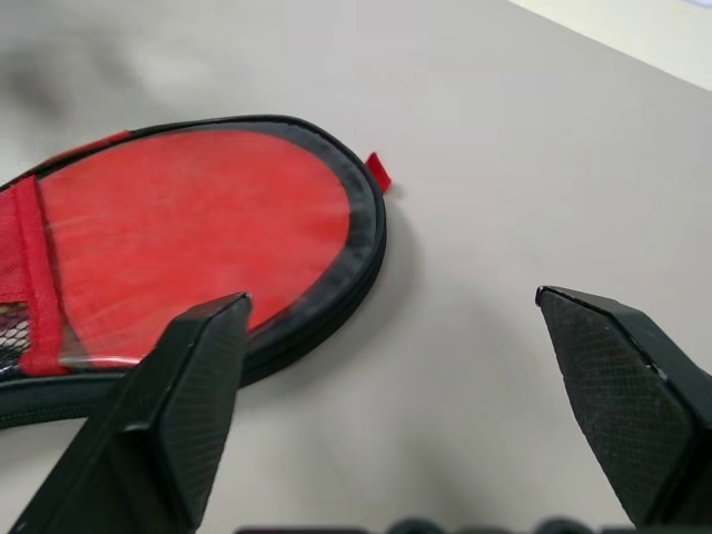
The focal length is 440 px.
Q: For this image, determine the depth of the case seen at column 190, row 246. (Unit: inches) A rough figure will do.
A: In this image, the depth of the case seen at column 190, row 246 is roughly 8 in.
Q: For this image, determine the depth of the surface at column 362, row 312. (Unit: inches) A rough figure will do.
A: In this image, the depth of the surface at column 362, row 312 is roughly 8 in.
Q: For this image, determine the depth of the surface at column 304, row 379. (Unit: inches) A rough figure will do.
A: In this image, the depth of the surface at column 304, row 379 is roughly 7 in.
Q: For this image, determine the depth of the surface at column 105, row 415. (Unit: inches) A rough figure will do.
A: In this image, the depth of the surface at column 105, row 415 is roughly 2 in.
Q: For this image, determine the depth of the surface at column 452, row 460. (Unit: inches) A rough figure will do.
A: In this image, the depth of the surface at column 452, row 460 is roughly 6 in.
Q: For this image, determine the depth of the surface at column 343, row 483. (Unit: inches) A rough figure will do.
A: In this image, the depth of the surface at column 343, row 483 is roughly 6 in.
